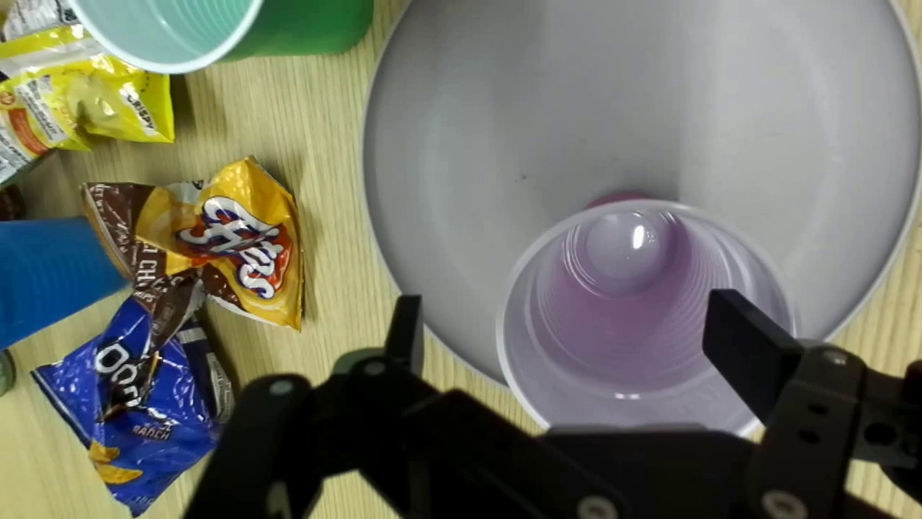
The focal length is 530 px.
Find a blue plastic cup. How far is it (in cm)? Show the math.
Position in the image: (59, 272)
Edge pixels: (16, 221), (64, 317)
Size in pixels = sqrt((64 - 16)**2 + (317 - 221)**2) = 107 px
Actual size ~ 6.1 cm
Depth = focal length * actual size / size in pixels = 530 * 6.1 / 107 = 30.2 cm
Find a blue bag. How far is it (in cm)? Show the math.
Position in the image: (139, 393)
Edge pixels: (99, 335), (195, 462)
Size in pixels = sqrt((195 - 99)**2 + (462 - 335)**2) = 159 px
Actual size ~ 10.8 cm
Depth = focal length * actual size / size in pixels = 530 * 10.8 / 159 = 36.0 cm
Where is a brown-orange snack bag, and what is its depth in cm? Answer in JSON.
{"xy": [212, 228], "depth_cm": 30.5}
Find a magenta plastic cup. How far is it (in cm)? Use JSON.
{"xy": [616, 276], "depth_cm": 27.5}
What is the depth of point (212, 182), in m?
0.308
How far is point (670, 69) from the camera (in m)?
0.261
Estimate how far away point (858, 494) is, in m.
0.294
